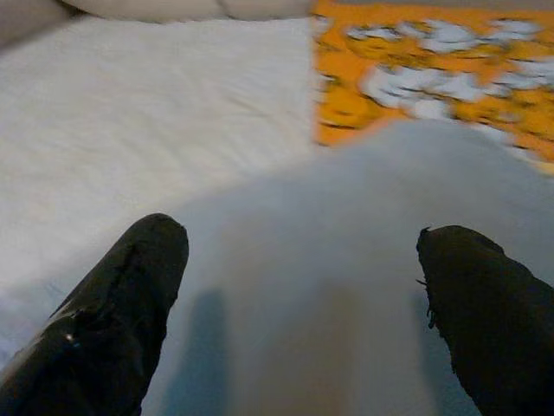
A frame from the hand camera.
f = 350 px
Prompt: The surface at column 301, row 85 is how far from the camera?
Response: ~0.60 m

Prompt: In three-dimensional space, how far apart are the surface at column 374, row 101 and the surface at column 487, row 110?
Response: ~0.16 m

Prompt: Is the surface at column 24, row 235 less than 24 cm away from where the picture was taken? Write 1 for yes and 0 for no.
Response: 0

